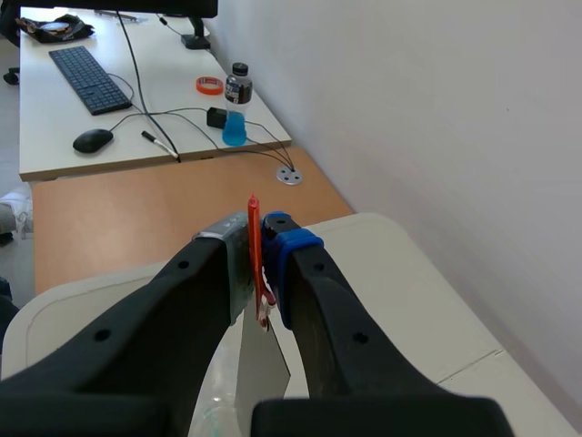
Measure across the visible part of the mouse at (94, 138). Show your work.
Physical size ≈ 8.8 cm
Edge pixels: (78, 150), (106, 130)
Apparent size = √((106 − 78)² + (150 − 130)²) = 34 px
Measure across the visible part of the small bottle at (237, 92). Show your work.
Physical size ≈ 22.5 cm
Edge pixels: (236, 146), (239, 63)
Apparent size = √((239 − 236)² + (146 − 63)²) = 83 px
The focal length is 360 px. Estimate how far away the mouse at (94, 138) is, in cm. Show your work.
Depth = focal length × physical size ÷ apparent size = 360 × 8.8 ÷ 34 = 93.2 cm
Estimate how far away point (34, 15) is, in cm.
124.4
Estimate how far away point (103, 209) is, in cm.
77.2
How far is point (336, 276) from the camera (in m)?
0.09
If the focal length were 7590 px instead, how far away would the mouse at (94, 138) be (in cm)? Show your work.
Depth = focal length × physical size ÷ apparent size = 7590 × 8.8 ÷ 34 = 1964.5 cm
